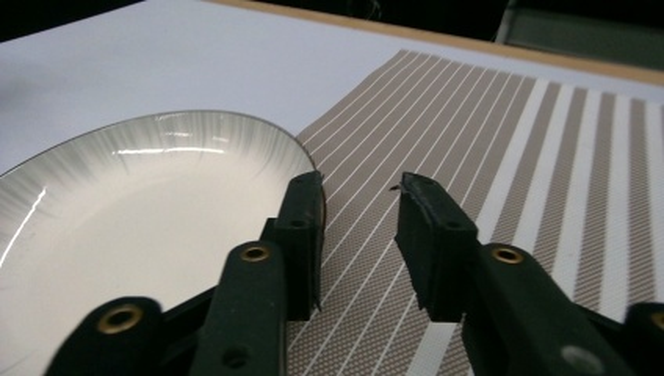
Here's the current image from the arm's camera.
<question>The mat near (503, 141): more than 60 cm from the lens or not? Yes or no?</question>
<answer>no</answer>
<question>Is the spot at pixel (451, 284) further away from the camera than the spot at pixel (215, 245)? Yes or no?</question>
<answer>no</answer>
<question>The spot at pixel (194, 231) vs the spot at pixel (470, 274): is the first one farther from the camera? Yes or no?</question>
<answer>yes</answer>
<question>Can you tell me whether the spot at pixel (58, 39) or the spot at pixel (489, 199) is closer to the camera?</question>
<answer>the spot at pixel (489, 199)</answer>
<question>Guess how far the plate near (133, 220) is from the lens.</question>
<answer>20.6 cm</answer>
<question>If you stretched a string from the plate near (133, 220) straight to the spot at pixel (194, 231), how long would it be?</question>
<answer>4.1 cm</answer>
<question>how far the spot at pixel (232, 243) from the mat near (503, 141)</question>
<answer>21.6 cm</answer>
<question>What depth would a depth sensor at the camera report for the spot at pixel (232, 243)?</question>
<answer>19.0 cm</answer>
